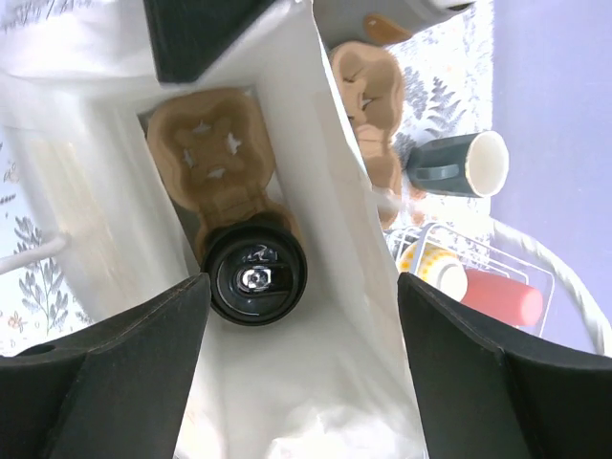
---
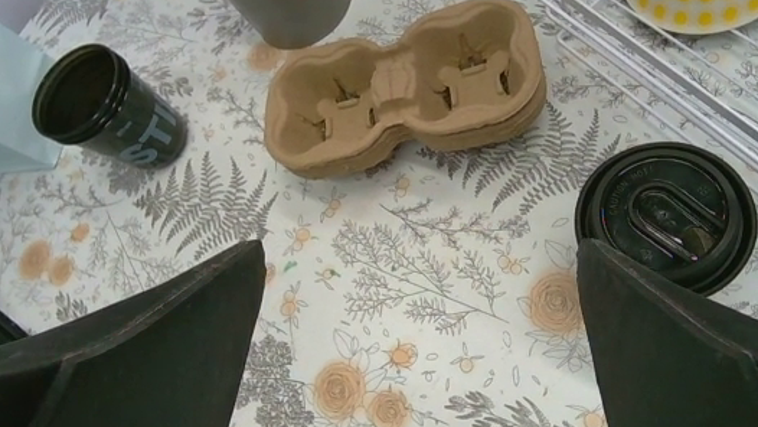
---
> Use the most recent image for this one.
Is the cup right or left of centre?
left
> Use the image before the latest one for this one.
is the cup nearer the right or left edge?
right
